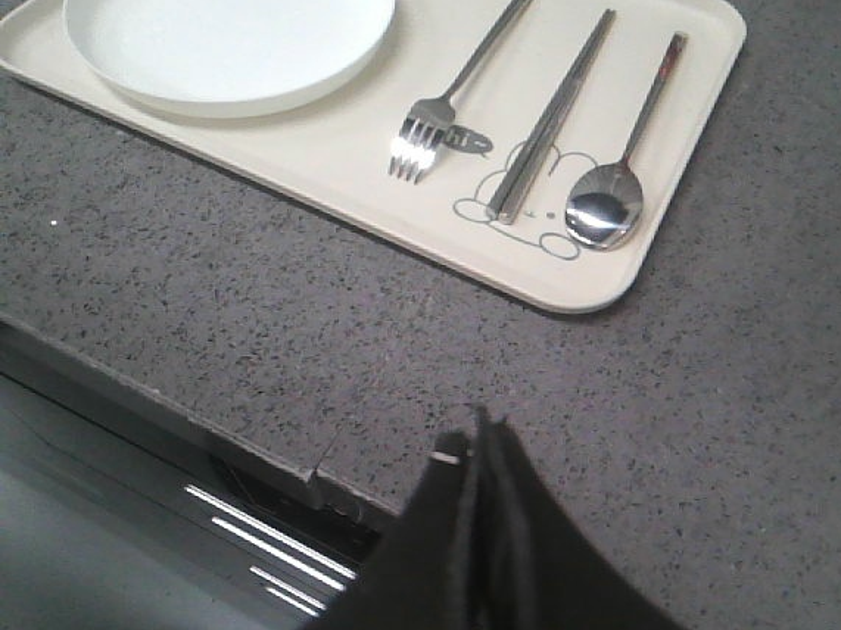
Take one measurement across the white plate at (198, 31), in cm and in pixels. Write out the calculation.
True span ≈ 17.5 cm
Opposite edges: (67, 33), (383, 33)
Span in the image = 383 − 67 = 316 px
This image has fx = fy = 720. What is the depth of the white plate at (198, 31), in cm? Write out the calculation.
Distance = focal length × true span ÷ span in the image = 720 × 17.5 ÷ 316 = 39.9 cm
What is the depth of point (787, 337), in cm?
33.3
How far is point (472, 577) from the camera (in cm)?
8.3
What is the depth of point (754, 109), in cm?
42.2
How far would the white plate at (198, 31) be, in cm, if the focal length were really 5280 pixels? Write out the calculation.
Distance = focal length × true span ÷ span in the image = 5280 × 17.5 ÷ 316 = 292.4 cm
